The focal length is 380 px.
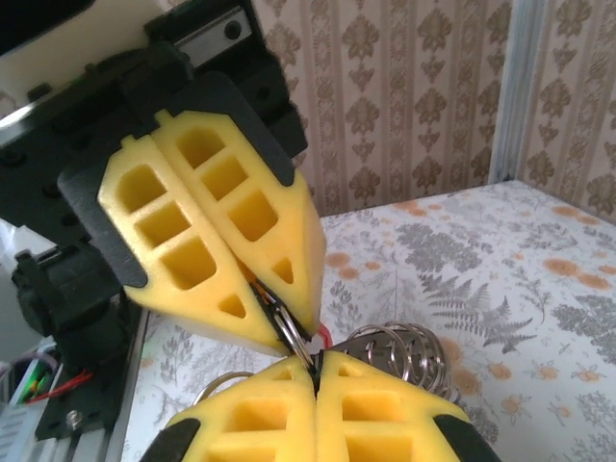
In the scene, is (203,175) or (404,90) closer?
(203,175)

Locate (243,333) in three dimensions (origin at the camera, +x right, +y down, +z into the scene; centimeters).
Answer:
(-1.6, 2.4, 8.8)

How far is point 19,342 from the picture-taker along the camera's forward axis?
0.471 m

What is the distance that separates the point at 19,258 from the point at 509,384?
0.469m

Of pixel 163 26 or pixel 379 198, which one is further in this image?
pixel 379 198

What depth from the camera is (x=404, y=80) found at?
701 millimetres

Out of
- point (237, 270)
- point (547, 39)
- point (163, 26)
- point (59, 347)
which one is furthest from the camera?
point (547, 39)

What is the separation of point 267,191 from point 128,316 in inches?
17.58

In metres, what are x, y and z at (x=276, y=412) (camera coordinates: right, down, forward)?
(-0.006, 0.035, 0.071)

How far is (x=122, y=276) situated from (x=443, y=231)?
1.917 feet

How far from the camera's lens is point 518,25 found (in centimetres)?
68.9

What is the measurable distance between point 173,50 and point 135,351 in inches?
16.51

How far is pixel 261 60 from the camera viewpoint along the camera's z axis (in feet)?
0.441

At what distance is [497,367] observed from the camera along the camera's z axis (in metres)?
0.372

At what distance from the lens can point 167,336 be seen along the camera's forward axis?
0.456 meters

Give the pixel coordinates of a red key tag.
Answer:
(323, 336)

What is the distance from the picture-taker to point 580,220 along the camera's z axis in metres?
0.599

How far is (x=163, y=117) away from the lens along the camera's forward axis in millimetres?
102
